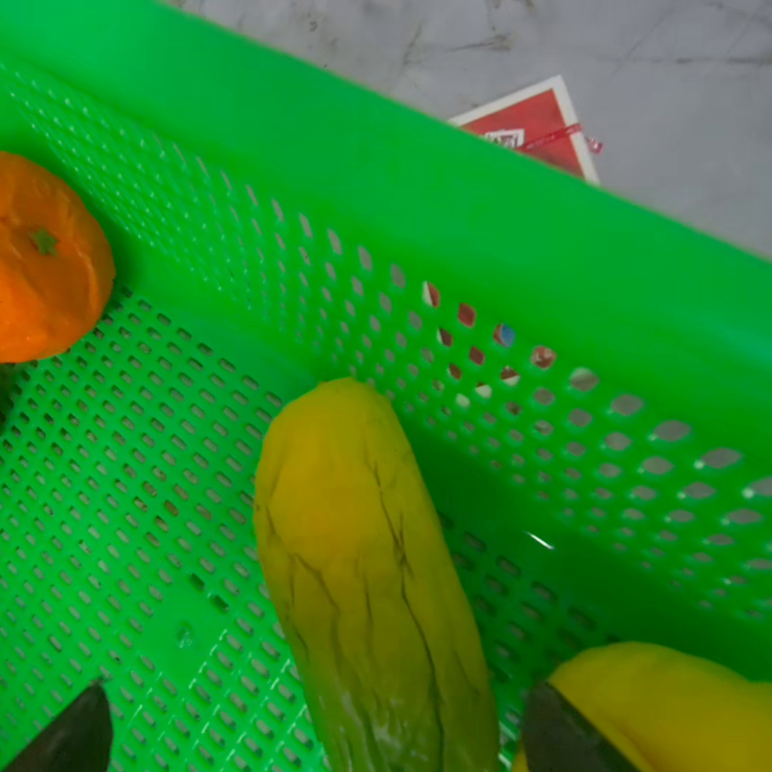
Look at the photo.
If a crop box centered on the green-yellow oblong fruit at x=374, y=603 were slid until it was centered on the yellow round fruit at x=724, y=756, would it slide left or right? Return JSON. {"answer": "right"}
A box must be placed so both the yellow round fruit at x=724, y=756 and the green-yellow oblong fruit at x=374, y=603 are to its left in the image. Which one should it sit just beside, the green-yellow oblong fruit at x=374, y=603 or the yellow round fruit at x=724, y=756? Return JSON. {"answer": "the yellow round fruit"}
